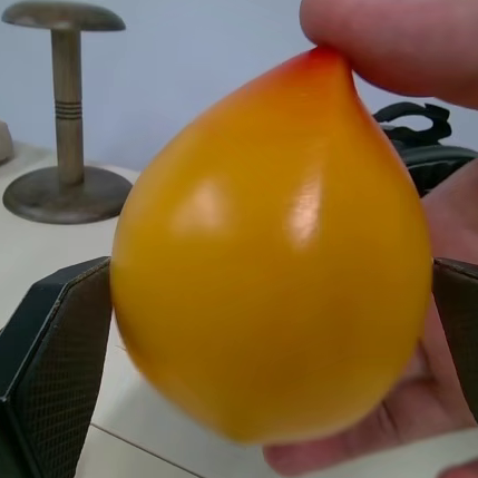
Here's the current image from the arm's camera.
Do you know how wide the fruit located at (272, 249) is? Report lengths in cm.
I'd estimate 6.8 centimeters.
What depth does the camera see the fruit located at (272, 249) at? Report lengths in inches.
I'd say 3.0 inches.
